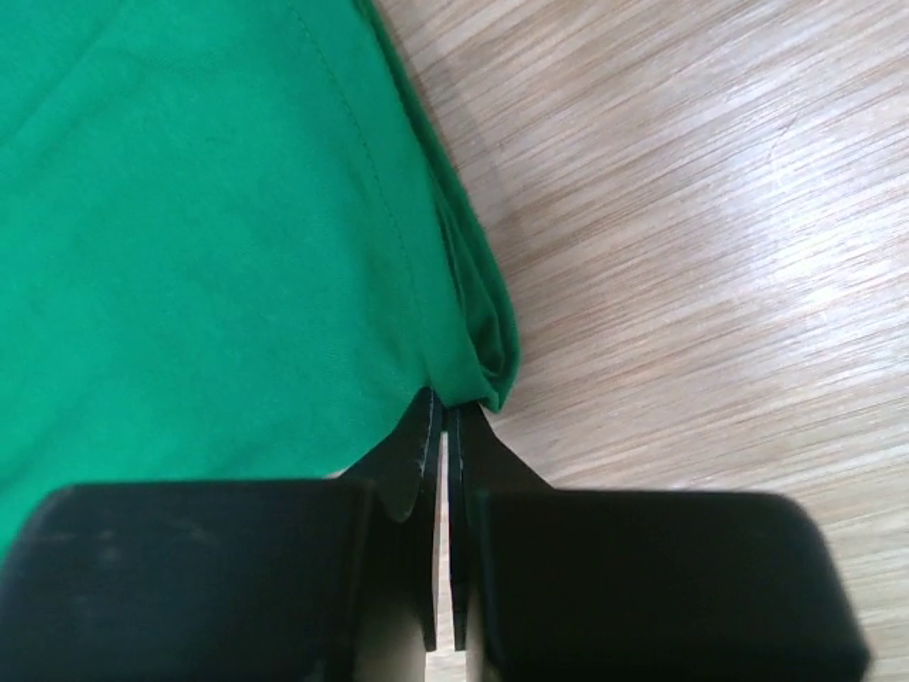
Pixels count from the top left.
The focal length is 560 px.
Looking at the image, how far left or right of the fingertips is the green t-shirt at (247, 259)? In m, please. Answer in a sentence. The TCP must translate sideways to align with the green t-shirt, by 0.054m to the left.
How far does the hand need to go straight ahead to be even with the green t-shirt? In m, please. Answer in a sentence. The axial distance from the jaws to the green t-shirt is 0.032m.
